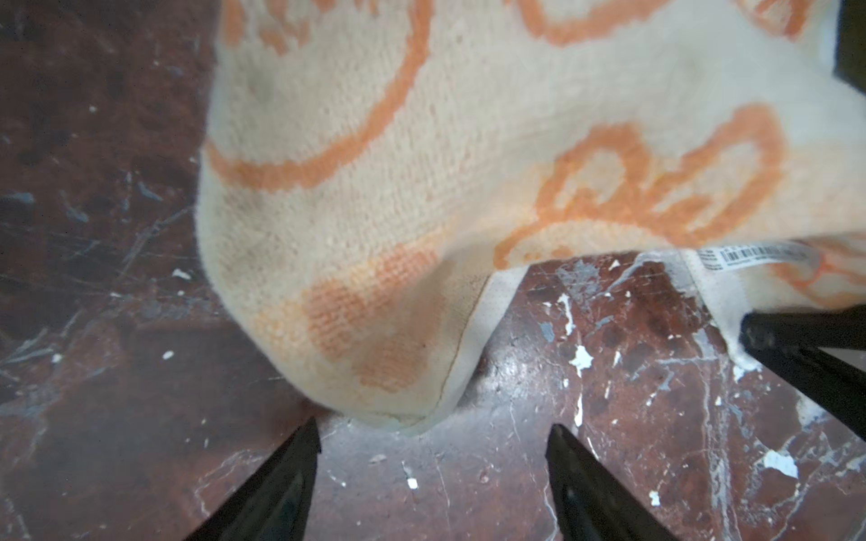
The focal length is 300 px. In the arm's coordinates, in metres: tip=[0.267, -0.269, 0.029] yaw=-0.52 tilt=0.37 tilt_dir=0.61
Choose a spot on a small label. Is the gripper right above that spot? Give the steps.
Small label: pixel (732, 260)
Going straight down, the gripper lands at: (418, 402)
Gap right in the image ≈ 0.137 m
Gap up in the image ≈ 0.049 m
Image right, in the arm's axes = (cos(yaw), sin(yaw)) = (cos(-0.52), sin(-0.52)) = (0.868, -0.497)
Image up, in the arm's axes = (-sin(yaw), cos(yaw)) = (0.497, 0.868)
Move = gap right · image right + gap up · image up = 0.137 · (0.868, -0.497) + 0.049 · (0.497, 0.868) = (0.143, -0.026) m
New position = tip + move = (0.267, -0.269) + (0.143, -0.026) = (0.410, -0.295) m
Length of the move = √(0.143² + (-0.026)²) = 0.145 m
Lined up (within 0.02 m)? 0.145 ≥ 0.02, so no
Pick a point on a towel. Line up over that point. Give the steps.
Towel: pixel (434, 145)
Going straight down, the gripper lands at: (418, 402)
Gap right in the image ≈ -0.002 m
Gap up in the image ≈ 0.078 m
Image right, in the arm's axes = (cos(yaw), sin(yaw)) = (cos(-0.52), sin(-0.52)) = (0.868, -0.497)
Image up, in the arm's axes = (-sin(yaw), cos(yaw)) = (0.497, 0.868)
Move = gap right · image right + gap up · image up = -0.002 · (0.868, -0.497) + 0.078 · (0.497, 0.868) = (0.037, 0.069) m
New position = tip + move = (0.267, -0.269) + (0.037, 0.069) = (0.304, -0.200) m
Length of the move = √(0.037² + 0.069²) = 0.078 m
Lined up to begin with (within 0.02 m)? 0.078 ≥ 0.02, so no
